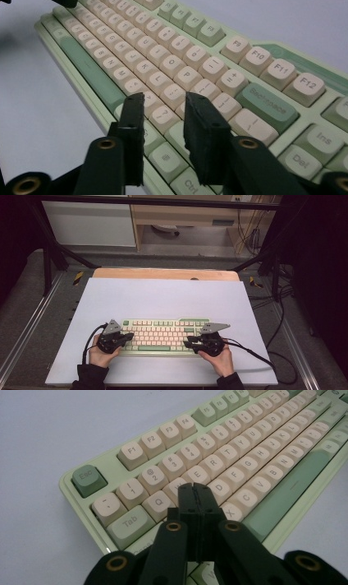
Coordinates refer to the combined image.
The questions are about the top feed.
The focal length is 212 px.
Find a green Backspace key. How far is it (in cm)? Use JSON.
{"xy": [266, 107], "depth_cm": 13.8}
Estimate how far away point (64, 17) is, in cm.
25.8
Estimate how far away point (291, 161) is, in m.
0.120
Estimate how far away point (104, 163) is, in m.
0.060
